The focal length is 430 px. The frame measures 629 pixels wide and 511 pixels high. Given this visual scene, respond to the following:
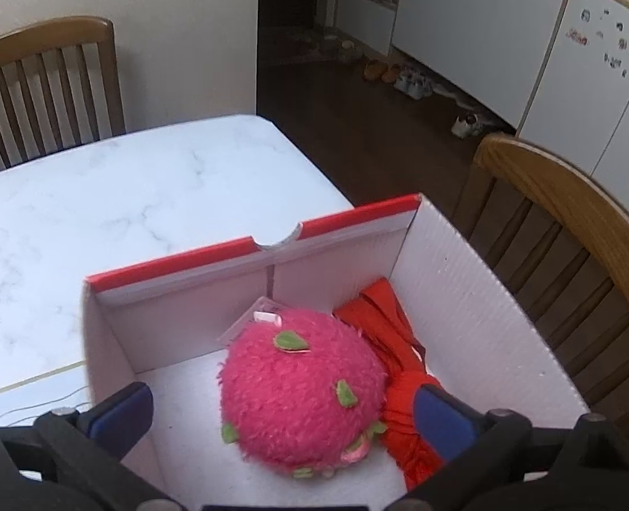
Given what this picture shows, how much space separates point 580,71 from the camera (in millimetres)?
1267

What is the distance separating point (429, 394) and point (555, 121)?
1741 mm

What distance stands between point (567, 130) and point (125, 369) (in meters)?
1.729

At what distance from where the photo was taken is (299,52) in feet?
7.458

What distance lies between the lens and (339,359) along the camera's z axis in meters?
0.205

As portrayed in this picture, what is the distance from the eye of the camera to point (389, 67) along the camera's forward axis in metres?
2.185

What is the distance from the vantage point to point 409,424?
0.217 m

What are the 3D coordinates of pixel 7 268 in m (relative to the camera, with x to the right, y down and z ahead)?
(-0.268, 0.006, 0.302)

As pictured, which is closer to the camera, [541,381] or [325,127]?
[541,381]

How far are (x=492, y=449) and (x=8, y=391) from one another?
0.997 ft

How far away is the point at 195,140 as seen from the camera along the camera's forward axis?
43.9 cm

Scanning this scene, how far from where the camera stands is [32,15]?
2.301 feet

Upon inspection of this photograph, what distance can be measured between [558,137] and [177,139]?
5.181ft

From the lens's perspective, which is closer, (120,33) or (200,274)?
(200,274)

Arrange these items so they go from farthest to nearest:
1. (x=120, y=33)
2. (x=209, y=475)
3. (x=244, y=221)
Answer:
1. (x=120, y=33)
2. (x=244, y=221)
3. (x=209, y=475)

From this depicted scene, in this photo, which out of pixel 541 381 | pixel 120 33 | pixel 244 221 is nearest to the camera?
pixel 541 381

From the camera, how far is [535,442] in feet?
0.268

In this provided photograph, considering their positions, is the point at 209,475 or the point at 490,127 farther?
the point at 490,127

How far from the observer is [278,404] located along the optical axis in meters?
0.193

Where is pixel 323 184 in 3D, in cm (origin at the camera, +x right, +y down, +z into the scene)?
(0.9, -6.9, 40.6)

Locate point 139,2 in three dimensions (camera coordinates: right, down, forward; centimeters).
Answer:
(-40.8, -62.2, 83.3)

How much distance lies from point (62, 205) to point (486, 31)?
1.851 meters

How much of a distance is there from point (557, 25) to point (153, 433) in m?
1.784
